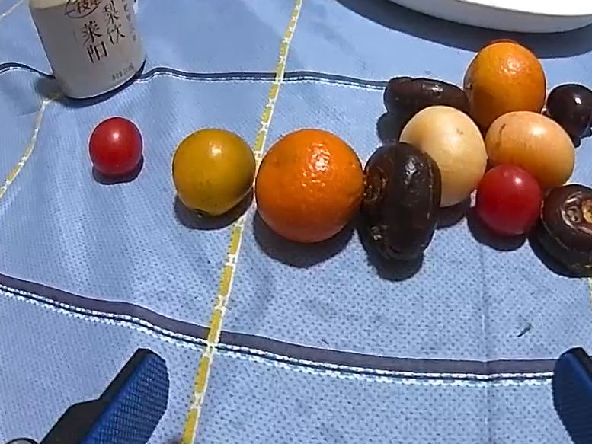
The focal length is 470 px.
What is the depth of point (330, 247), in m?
0.197
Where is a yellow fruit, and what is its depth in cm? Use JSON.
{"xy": [211, 164], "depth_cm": 18.5}
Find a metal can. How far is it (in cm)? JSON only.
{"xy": [80, 1], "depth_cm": 20.9}
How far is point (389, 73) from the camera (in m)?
0.275
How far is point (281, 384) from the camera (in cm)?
15.9
